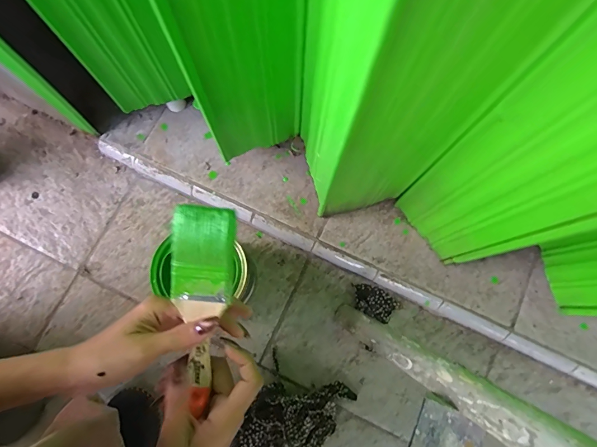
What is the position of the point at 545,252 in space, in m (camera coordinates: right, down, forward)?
(0.320, 0.037, 0.478)

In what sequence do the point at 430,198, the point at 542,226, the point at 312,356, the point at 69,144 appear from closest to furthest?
the point at 542,226, the point at 430,198, the point at 312,356, the point at 69,144

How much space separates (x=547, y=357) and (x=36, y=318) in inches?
28.30

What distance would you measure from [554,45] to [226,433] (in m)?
0.345

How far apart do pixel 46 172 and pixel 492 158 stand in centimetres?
61.0

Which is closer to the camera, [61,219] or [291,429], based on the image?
[291,429]

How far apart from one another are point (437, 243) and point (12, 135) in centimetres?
66.3

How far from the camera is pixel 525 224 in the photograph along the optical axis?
325 mm

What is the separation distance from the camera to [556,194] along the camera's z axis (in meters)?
0.276

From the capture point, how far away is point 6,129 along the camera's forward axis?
0.581m

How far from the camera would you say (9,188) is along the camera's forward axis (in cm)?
55.8

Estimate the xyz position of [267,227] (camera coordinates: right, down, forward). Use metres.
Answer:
(-0.046, 0.005, 0.544)

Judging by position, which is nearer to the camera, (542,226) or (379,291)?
(542,226)

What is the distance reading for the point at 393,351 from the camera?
38.2 cm

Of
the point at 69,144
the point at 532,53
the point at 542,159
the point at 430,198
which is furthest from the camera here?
the point at 69,144

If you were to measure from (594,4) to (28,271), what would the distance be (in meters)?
0.668

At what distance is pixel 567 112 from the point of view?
23.1 centimetres

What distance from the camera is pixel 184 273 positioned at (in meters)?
0.295

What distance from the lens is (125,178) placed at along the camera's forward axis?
573mm

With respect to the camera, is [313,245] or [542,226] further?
[313,245]

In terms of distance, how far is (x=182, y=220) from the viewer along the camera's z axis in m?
0.288

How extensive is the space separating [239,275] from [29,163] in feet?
1.327

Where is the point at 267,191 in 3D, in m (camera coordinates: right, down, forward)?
(-0.045, -0.047, 0.542)
